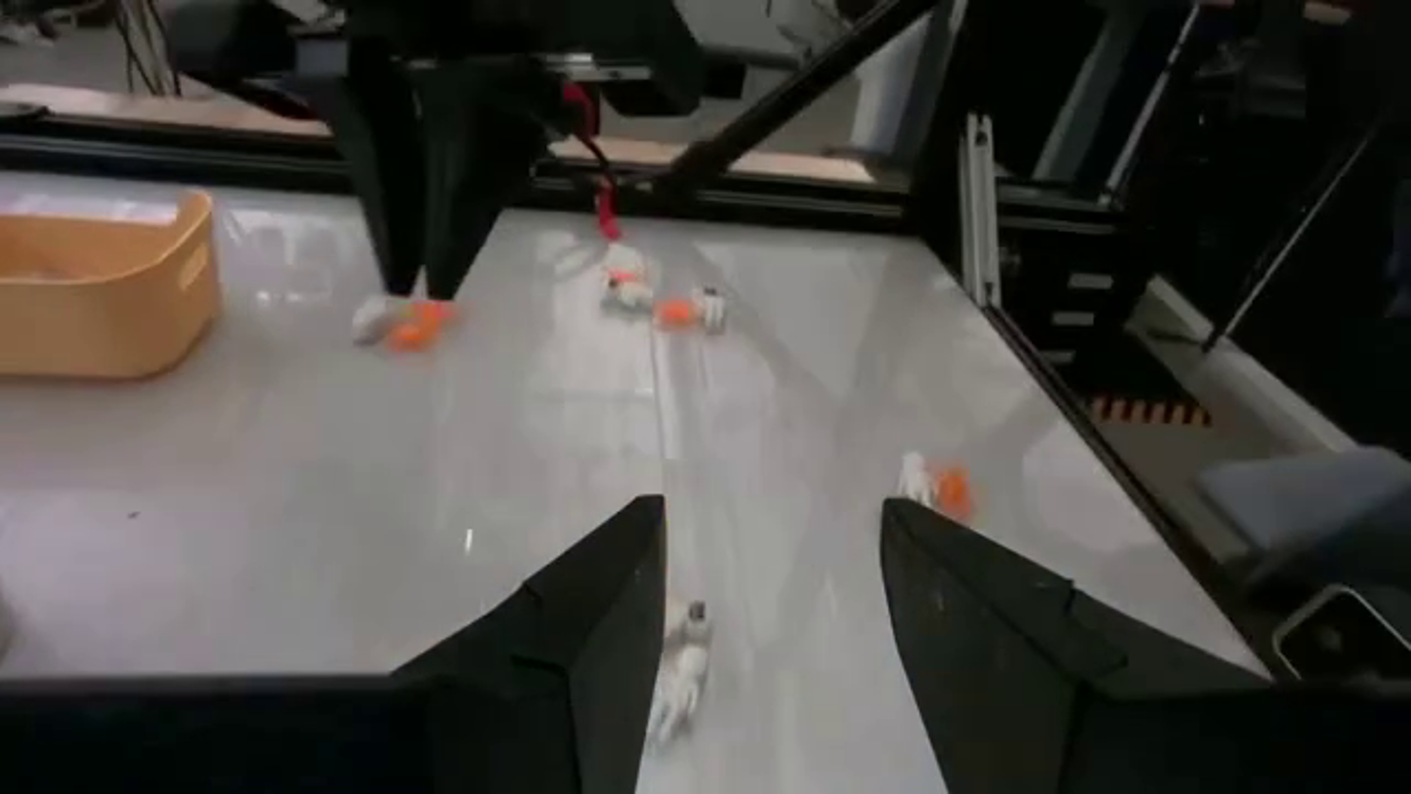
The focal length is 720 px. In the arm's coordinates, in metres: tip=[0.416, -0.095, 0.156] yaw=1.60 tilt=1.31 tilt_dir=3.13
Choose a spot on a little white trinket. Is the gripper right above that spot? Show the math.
Little white trinket: pixel (686, 667)
Where the gripper would land: below the picture
Gap right in the picture ≈ 0.003 m
Gap up in the picture ≈ 0.077 m
Picture right, in the arm's axes = (cos(yaw), sin(yaw)) = (cos(1.60), sin(1.60)) = (-0.029, 1.000)
Picture up, in the arm's axes = (-sin(yaw), cos(yaw)) = (-1.000, -0.029)
Move = gap right · picture right + gap up · picture up = 0.003 · (-0.029, 1.000) + 0.077 · (-1.000, -0.029) = (-0.077, 0.001) m
New position = tip + move = (0.416, -0.095) + (-0.077, 0.001) = (0.339, -0.094) m
Distance to move = √((-0.077)² + 0.001²) = 0.077 m
Lined up (within 0.02 m)? 0.077 ≥ 0.02, so no
